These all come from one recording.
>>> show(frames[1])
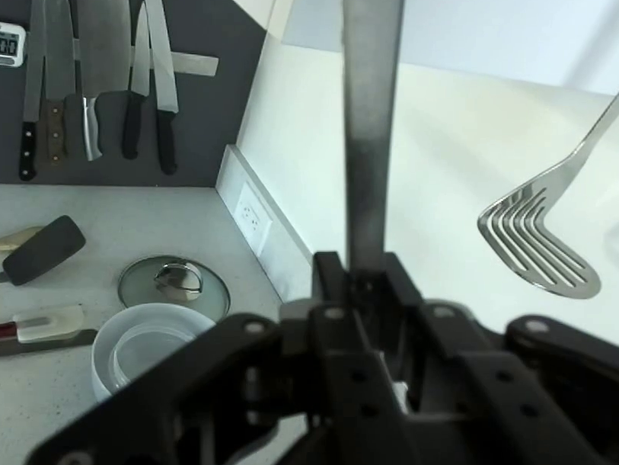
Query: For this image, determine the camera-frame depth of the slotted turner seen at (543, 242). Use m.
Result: 0.426 m
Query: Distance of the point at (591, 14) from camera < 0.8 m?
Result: Yep
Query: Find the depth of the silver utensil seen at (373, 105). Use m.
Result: 0.123 m
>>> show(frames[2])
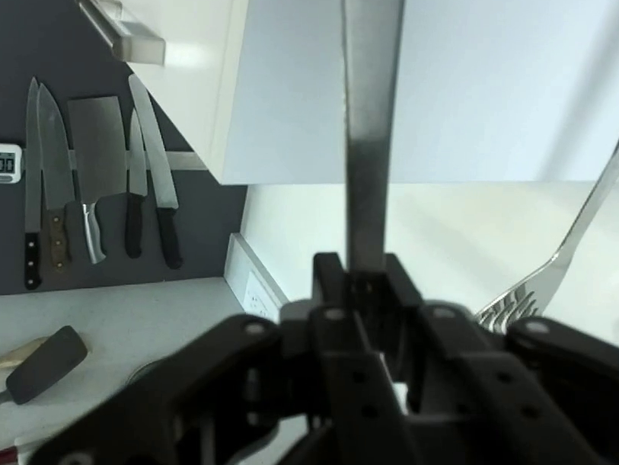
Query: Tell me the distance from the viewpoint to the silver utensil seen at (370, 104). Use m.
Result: 0.123 m
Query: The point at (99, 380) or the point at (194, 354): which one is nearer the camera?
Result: The point at (194, 354)
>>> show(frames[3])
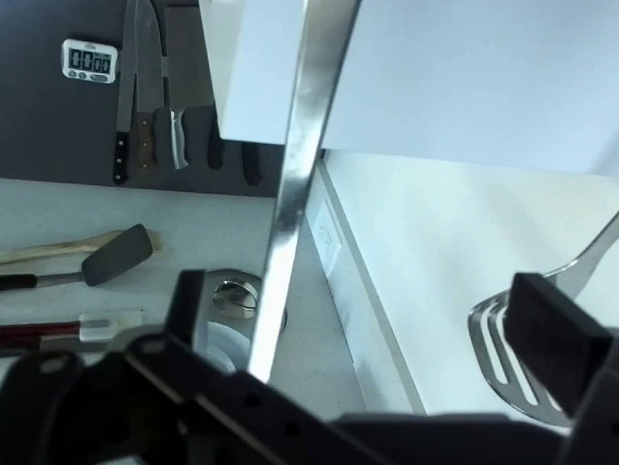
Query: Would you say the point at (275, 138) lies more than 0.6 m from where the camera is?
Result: Nope
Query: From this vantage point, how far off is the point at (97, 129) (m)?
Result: 0.965 m
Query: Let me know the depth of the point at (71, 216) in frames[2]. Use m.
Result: 0.923 m
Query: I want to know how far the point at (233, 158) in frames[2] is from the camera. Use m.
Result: 0.294 m
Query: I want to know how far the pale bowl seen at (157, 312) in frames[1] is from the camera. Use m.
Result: 0.718 m
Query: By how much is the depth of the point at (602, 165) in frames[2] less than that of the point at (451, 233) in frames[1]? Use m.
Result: 0.217 m
